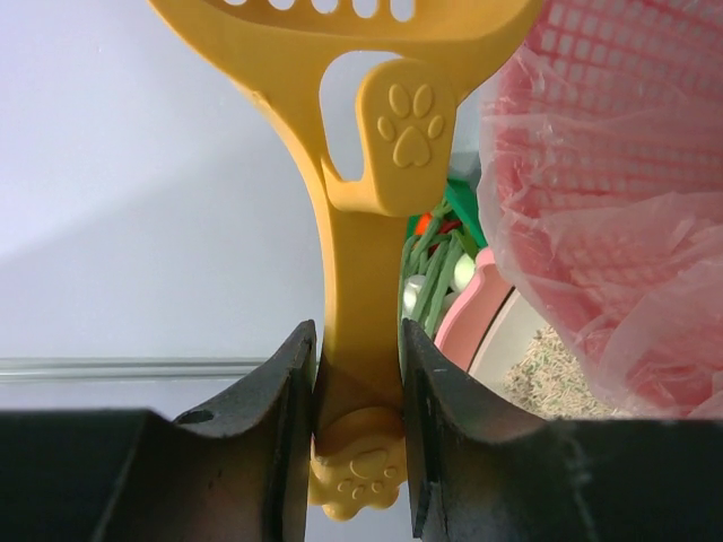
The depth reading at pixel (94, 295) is 68.3 centimetres.
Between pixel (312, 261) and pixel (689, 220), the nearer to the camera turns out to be pixel (689, 220).
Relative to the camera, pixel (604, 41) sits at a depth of 21.7 centimetres.
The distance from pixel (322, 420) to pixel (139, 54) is 50.2 centimetres.
